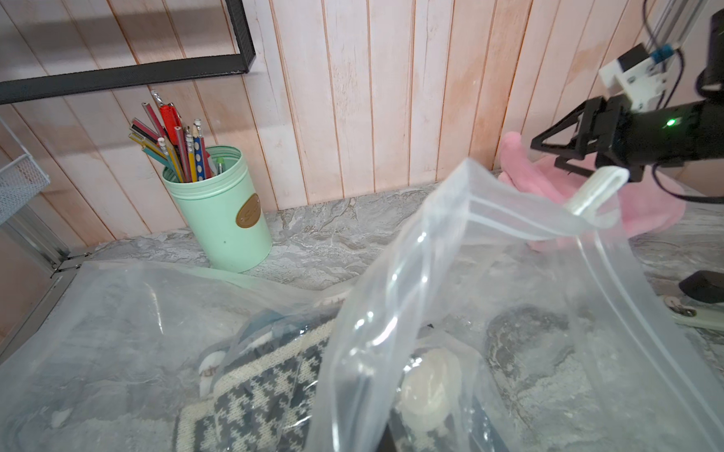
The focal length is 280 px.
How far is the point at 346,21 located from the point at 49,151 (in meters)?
0.492

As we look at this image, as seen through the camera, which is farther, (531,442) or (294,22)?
(294,22)

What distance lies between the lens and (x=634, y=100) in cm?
33.4

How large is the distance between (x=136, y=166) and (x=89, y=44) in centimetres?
16.3

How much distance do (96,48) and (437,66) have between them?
497mm

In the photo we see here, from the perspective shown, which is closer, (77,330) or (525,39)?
(77,330)

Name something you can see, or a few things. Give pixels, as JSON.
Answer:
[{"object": "vacuum bag", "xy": [377, 279]}]

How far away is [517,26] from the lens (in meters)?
0.469

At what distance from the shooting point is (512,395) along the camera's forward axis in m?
0.283

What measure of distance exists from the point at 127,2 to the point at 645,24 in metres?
0.820

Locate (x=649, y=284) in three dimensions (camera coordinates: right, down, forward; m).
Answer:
(0.375, 0.072, 0.369)

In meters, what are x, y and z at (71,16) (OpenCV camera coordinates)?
(-0.367, -0.249, 0.346)

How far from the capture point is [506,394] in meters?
0.283

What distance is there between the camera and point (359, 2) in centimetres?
40.6

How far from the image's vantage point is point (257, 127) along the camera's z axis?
465 mm

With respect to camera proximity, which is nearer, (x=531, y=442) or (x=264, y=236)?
(x=531, y=442)

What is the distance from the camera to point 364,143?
52.1 cm

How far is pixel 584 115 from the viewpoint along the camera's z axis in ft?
1.087
